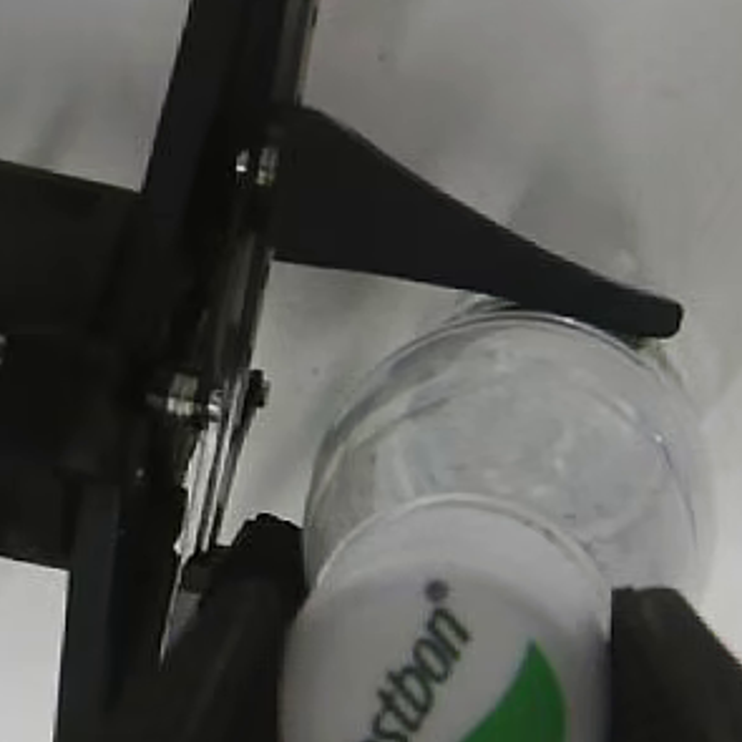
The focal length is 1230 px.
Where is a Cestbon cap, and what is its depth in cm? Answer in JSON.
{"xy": [441, 715], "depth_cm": 11.0}
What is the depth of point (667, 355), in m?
0.28
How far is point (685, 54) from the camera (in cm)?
26.4
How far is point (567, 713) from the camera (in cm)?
11.0
